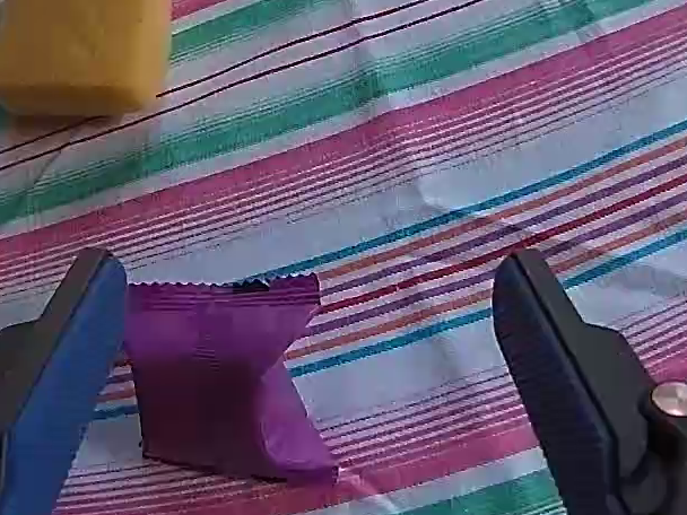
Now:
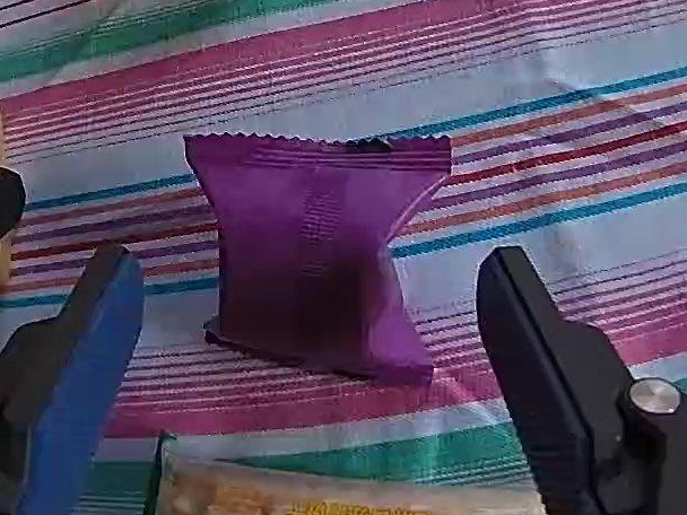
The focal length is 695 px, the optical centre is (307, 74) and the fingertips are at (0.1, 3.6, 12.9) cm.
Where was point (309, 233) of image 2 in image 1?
[203, 365]
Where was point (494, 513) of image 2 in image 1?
out of view
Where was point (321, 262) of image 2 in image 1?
[216, 388]
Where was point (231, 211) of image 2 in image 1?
[139, 350]
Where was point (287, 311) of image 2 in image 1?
[202, 429]
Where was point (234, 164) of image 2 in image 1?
[141, 309]
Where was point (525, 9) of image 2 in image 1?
[402, 141]
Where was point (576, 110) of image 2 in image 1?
[452, 229]
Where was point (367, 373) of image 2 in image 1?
[281, 476]
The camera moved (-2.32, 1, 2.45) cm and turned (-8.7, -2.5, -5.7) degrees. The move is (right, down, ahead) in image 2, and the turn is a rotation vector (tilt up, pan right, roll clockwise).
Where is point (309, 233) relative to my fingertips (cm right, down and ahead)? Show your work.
Match in image 1: (203, 365)
Lens distortion: too large to triangulate
Estimated depth ≈ 13.5 cm
Right of the camera = (x − centre x) × depth / focal length = (309 − 307) × 13.5 / 695 = 0.0 cm
Down from the camera = (y − centre y) × depth / focal length = (233 − 74) × 13.5 / 695 = 3.1 cm
Offset = (right, down, depth) − fingertips = (0.0, 3.1, 13.5) − (0.1, 3.6, 12.9) = (-0.1, -0.5, 0.6) cm
Would closing now pinch that exact spot? maybe
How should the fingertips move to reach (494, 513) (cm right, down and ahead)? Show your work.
Match in image 1: out of view, so can't triangulate
Estimated depth ≈ 12.0 cm
Right of the camera ≈ 3.9 cm
Down from the camera ≈ 9.2 cm
Offset = (right, down, depth) − fingertips = (3.9, 9.2, 12.0) − (0.1, 3.6, 12.9) = (3.8, 5.6, -0.9) cm
Would closing now pinch that exact spot? no
